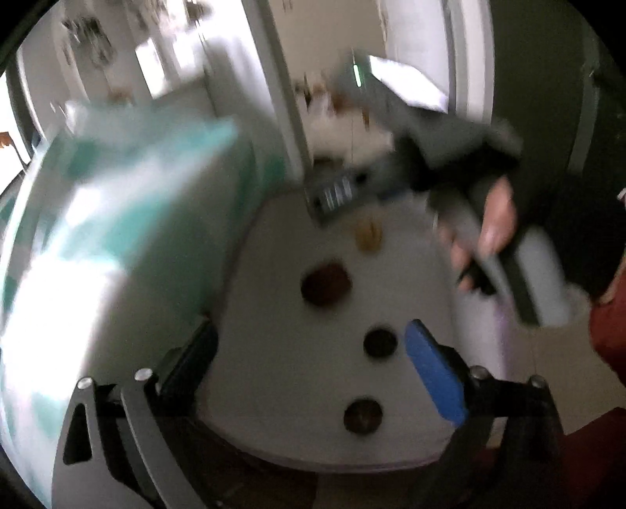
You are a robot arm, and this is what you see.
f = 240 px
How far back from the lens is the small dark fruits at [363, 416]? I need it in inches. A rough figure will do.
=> 8 in
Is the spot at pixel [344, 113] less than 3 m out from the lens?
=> yes
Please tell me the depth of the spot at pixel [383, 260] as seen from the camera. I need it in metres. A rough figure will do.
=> 0.32 m
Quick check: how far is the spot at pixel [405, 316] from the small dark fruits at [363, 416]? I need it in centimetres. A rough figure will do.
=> 12 cm
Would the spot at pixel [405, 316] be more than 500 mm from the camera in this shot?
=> no
